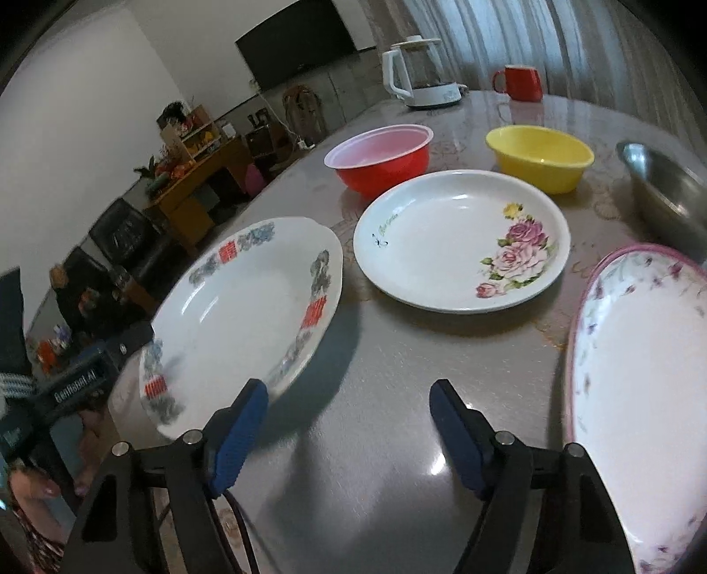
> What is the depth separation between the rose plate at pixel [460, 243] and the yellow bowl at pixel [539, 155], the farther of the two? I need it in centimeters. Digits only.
3
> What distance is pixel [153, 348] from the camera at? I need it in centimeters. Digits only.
19
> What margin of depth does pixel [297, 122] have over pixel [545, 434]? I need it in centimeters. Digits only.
179
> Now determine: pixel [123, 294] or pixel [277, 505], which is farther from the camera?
pixel [123, 294]
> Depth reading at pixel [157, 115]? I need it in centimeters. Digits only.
179
